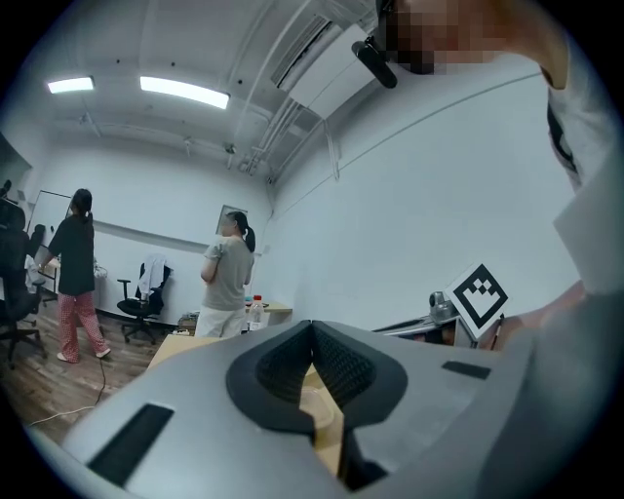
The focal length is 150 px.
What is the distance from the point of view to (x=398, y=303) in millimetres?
729

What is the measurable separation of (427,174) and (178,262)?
10.231 ft

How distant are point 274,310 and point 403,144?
75.41 inches

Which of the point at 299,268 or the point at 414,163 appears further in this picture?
the point at 299,268

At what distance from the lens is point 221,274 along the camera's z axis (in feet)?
3.06

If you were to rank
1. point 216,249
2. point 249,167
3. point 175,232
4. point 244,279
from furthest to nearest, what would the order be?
point 249,167 → point 175,232 → point 244,279 → point 216,249

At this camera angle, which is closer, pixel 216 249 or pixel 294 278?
pixel 216 249

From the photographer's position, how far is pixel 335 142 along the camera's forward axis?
1.57 metres

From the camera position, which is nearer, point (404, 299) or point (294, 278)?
point (404, 299)

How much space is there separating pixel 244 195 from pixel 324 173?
1748mm

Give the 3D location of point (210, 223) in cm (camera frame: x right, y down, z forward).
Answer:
(-170.5, -42.6, 218.8)

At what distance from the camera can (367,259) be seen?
0.96 meters

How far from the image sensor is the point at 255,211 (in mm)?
2691

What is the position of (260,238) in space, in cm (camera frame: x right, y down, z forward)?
(-94.9, -19.9, 269.3)

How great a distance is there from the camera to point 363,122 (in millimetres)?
1227

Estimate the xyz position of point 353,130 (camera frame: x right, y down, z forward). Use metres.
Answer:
(0.469, -1.319, 1.338)

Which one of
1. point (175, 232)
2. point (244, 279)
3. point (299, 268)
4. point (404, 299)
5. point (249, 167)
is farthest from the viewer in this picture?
point (249, 167)

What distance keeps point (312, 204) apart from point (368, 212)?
79.9 centimetres

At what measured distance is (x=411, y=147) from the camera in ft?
2.52

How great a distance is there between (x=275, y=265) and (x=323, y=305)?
3.929 ft

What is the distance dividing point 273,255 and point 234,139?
1956 mm

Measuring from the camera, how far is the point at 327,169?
5.093ft

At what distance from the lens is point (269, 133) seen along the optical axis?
185.4 cm
